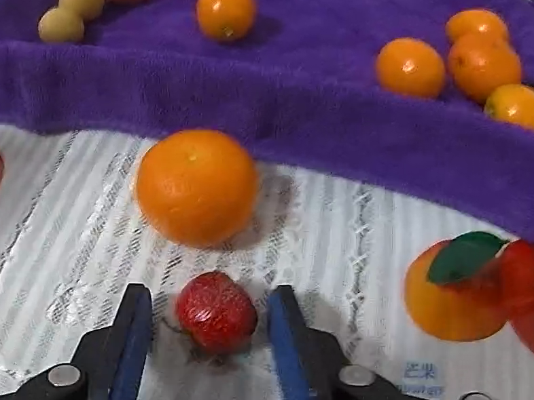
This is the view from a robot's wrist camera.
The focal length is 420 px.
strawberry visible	1
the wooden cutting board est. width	wooden cutting board not visible
